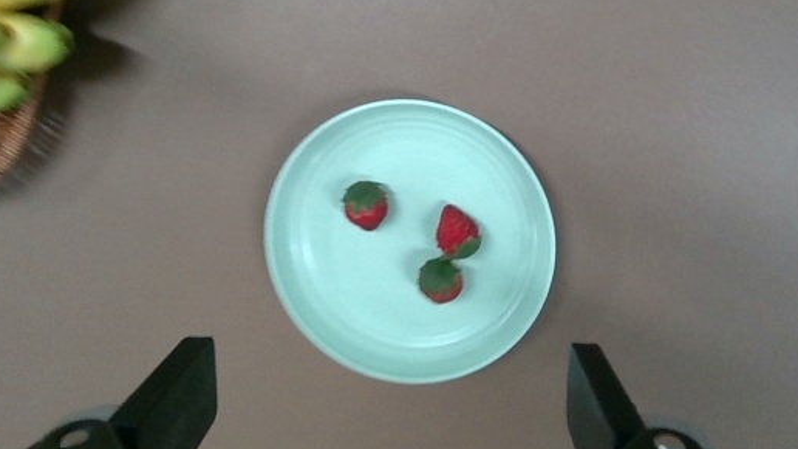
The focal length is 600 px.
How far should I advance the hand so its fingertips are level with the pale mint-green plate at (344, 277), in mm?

approx. 271 mm

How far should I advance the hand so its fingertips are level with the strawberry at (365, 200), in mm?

approx. 240 mm

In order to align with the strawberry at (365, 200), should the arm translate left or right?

left

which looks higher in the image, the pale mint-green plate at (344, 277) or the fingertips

the pale mint-green plate at (344, 277)

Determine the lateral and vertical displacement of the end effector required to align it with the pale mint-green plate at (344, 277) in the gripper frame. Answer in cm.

left by 5.3 cm, down by 5.6 cm

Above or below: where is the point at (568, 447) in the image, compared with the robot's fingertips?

below

